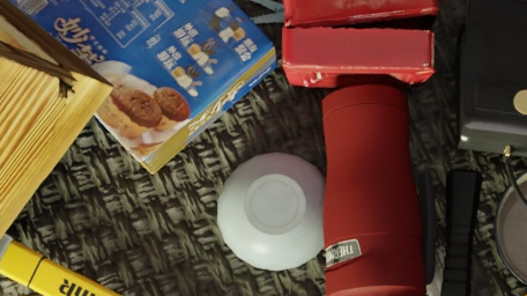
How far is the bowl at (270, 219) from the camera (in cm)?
92.7
